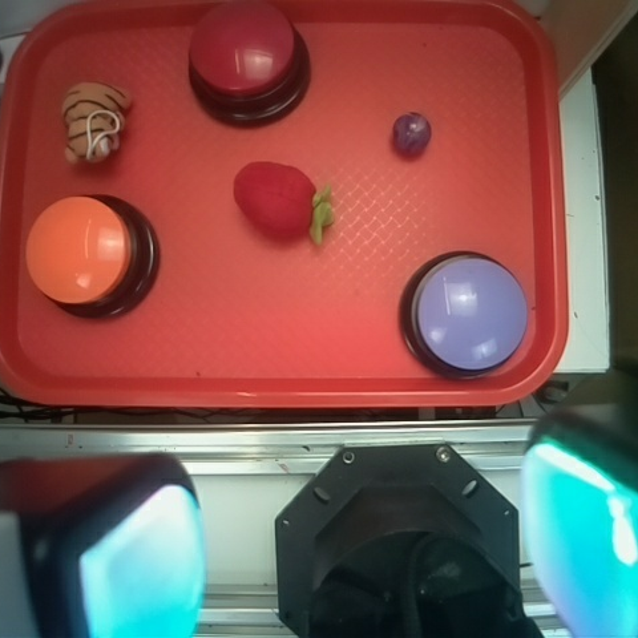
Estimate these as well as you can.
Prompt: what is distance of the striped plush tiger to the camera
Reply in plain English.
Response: Close to 26.3 centimetres.

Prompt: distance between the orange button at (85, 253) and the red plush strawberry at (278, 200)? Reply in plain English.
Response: Best guess: 11.6 centimetres.

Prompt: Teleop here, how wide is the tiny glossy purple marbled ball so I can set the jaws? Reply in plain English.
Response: That'd be about 2.3 centimetres.

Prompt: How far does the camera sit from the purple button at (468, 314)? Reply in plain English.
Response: Somewhere near 25.5 centimetres.

